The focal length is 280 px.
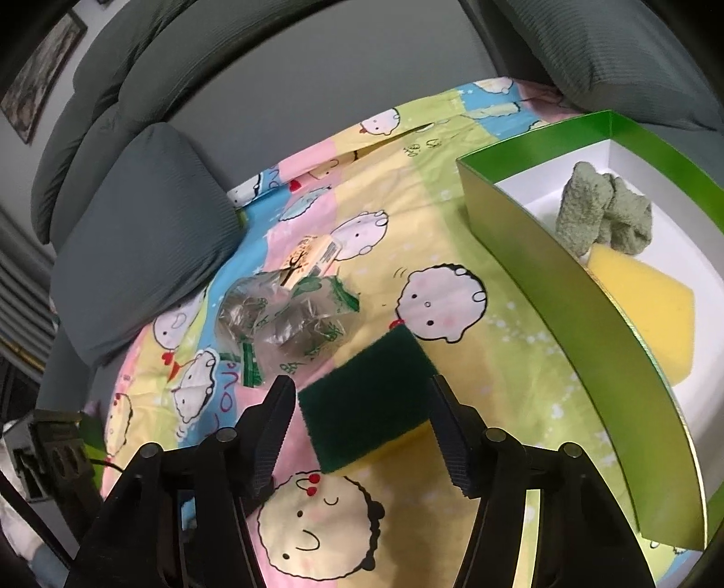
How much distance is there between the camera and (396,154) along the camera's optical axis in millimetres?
358

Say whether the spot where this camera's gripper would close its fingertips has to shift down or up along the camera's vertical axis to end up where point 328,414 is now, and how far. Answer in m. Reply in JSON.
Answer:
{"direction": "down", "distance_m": 0.028}

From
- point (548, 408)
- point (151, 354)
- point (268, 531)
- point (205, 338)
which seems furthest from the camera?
point (151, 354)

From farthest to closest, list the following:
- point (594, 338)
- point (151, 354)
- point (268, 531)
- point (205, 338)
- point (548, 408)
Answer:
point (151, 354)
point (205, 338)
point (268, 531)
point (548, 408)
point (594, 338)

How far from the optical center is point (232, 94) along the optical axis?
0.38 m

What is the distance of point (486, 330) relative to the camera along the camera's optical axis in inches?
6.75

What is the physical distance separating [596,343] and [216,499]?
15.6 centimetres

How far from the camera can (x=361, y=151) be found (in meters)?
0.46

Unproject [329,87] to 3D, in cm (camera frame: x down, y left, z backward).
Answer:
(-39.8, 5.4, -38.0)

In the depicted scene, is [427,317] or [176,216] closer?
[427,317]

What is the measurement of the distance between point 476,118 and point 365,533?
0.51 m

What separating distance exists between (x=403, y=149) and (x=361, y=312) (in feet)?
0.90

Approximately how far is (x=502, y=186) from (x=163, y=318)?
1.894ft

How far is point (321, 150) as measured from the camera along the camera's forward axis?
0.45 metres

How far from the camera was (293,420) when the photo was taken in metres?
0.21

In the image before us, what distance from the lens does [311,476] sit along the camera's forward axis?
0.17 m

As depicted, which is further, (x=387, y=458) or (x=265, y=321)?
(x=265, y=321)

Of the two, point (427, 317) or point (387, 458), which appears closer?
point (387, 458)

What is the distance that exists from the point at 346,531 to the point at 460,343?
14.6 centimetres

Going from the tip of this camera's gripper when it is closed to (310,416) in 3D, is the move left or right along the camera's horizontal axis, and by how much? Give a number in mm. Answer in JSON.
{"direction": "left", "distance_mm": 33}

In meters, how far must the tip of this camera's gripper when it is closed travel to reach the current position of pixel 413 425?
0.04

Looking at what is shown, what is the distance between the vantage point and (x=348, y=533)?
0.14 meters

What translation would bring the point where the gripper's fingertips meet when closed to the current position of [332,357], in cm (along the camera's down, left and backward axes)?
(0.1, 2.3, -9.2)

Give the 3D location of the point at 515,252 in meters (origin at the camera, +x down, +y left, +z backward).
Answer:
(-0.035, -0.096, -0.152)

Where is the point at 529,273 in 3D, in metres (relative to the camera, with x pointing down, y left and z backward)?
(-0.022, -0.103, -0.147)

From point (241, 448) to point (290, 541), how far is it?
143 millimetres

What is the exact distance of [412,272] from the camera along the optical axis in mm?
229
